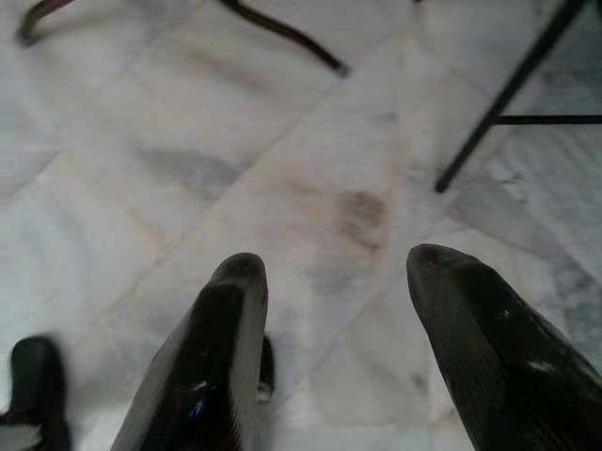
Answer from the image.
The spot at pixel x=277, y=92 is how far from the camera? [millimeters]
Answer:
Approx. 775 mm
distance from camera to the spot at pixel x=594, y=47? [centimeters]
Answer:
Approx. 84.9 cm
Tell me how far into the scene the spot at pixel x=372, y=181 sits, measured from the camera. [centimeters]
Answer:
Approx. 71.7 cm
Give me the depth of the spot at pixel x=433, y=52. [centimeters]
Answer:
Approx. 83.0 cm
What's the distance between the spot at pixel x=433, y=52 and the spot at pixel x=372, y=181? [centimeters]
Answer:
Approx. 35.6 cm
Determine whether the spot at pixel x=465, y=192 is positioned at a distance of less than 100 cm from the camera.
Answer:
Yes
